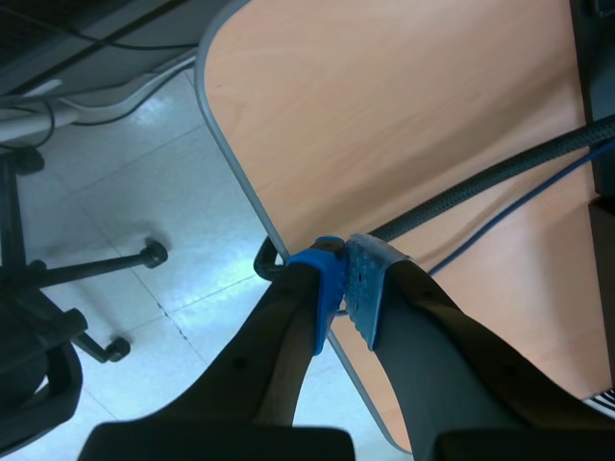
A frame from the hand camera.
The photo places the tiled floor at (164, 173) at a depth of 1010 mm.
The camera is separated from the surface at (73, 257) by 1106 mm.
The surface at (445, 181) has a depth from the camera of 281 mm.
The estimated depth of the surface at (310, 192) from the camera is 281 mm.
The camera depth at the surface at (203, 67) is 241 mm.
